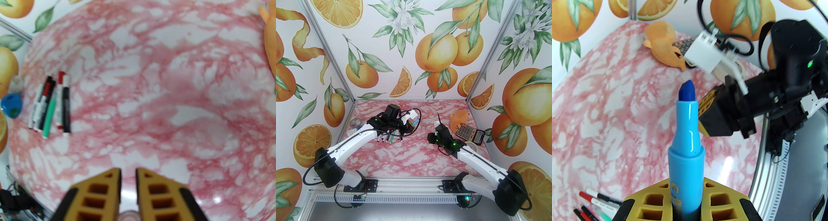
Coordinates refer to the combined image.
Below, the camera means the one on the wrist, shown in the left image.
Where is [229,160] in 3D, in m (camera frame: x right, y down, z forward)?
(0.145, 0.081, 0.155)

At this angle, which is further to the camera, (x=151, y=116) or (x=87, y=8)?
(x=87, y=8)

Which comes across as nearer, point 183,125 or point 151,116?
point 183,125

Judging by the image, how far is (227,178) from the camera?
0.149 meters

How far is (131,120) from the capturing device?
23.4 centimetres

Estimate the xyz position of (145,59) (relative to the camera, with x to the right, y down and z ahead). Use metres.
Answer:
(0.029, -0.080, 0.249)

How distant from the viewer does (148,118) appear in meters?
0.223

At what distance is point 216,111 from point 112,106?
0.173 metres

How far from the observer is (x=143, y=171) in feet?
0.266

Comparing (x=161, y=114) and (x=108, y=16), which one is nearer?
(x=161, y=114)

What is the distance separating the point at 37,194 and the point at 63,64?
0.413 m

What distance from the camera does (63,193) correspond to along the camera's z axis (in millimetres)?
260

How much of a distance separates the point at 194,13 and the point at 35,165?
564 mm

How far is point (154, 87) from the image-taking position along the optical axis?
23.1 cm

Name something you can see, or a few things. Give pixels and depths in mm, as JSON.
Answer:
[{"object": "pink-marbled table", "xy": [172, 86], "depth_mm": 218}]

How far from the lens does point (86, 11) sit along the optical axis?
38.4 centimetres

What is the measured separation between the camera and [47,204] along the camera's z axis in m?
0.278

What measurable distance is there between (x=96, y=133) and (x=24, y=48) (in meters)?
0.738
